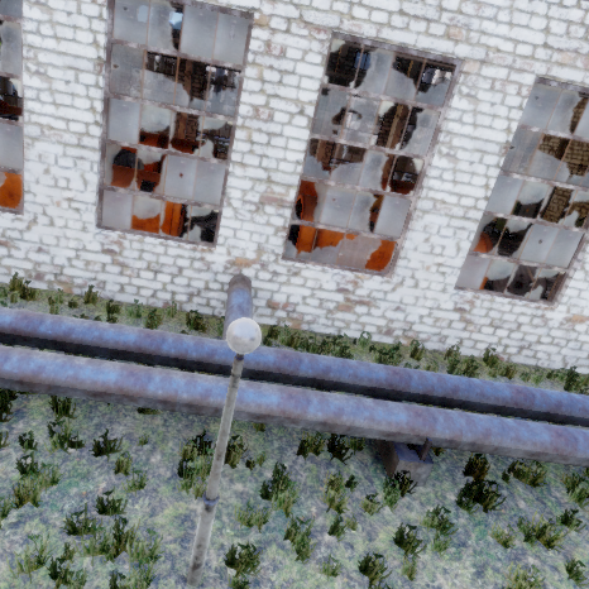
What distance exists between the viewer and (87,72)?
7.58 meters

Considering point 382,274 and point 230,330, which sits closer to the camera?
point 230,330

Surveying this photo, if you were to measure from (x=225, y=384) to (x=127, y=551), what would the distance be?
7.49 ft

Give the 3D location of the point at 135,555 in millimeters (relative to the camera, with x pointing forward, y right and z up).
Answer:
(4973, -1893, -3036)

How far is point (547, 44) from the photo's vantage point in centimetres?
839

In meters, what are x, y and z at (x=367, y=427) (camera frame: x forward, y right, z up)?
(6.50, 1.06, -1.97)

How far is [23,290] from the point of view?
8.87 metres

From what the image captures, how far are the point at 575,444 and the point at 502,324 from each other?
464 cm

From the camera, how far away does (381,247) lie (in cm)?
1317

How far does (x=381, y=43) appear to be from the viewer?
813 cm

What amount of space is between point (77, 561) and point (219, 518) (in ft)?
5.73

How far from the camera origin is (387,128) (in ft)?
85.8

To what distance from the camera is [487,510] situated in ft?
22.9

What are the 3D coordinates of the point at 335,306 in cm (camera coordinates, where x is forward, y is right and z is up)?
(1064, 101, -25)

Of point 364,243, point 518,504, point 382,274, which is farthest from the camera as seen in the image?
point 364,243

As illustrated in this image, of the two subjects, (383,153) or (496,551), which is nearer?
(496,551)

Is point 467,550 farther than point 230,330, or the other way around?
point 467,550

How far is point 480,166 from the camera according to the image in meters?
9.40

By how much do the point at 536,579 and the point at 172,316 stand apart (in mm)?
7833

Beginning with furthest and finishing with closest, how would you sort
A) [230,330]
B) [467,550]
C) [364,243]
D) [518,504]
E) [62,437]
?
[364,243], [518,504], [467,550], [62,437], [230,330]

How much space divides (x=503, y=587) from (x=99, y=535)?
491cm

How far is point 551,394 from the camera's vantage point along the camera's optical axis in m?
8.26

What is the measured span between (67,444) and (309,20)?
8.65 metres
